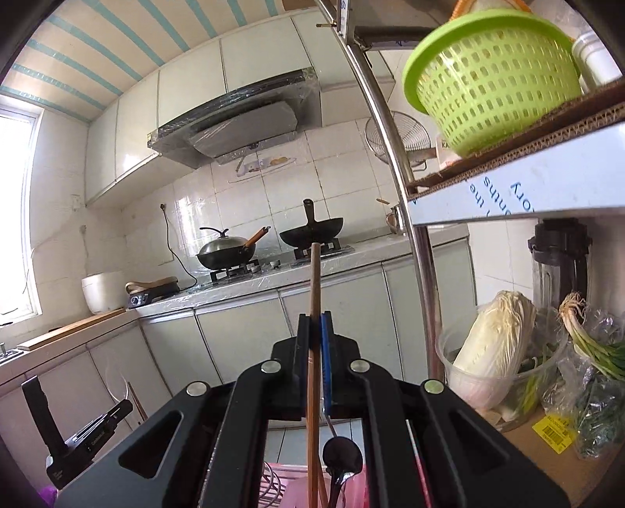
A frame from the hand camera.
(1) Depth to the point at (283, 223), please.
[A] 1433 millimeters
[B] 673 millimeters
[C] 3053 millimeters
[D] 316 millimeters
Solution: [A] 1433 millimeters
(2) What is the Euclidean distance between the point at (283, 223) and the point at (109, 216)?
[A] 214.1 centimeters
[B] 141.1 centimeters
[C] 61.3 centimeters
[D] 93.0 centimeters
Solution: [B] 141.1 centimeters
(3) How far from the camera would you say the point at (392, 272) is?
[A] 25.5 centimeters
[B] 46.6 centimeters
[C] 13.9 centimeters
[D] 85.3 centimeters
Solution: [D] 85.3 centimeters
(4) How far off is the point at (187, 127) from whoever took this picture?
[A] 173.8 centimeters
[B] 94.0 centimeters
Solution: [B] 94.0 centimeters
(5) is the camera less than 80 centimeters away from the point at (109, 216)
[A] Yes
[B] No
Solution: [B] No
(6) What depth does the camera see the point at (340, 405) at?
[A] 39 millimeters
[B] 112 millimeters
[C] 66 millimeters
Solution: [C] 66 millimeters
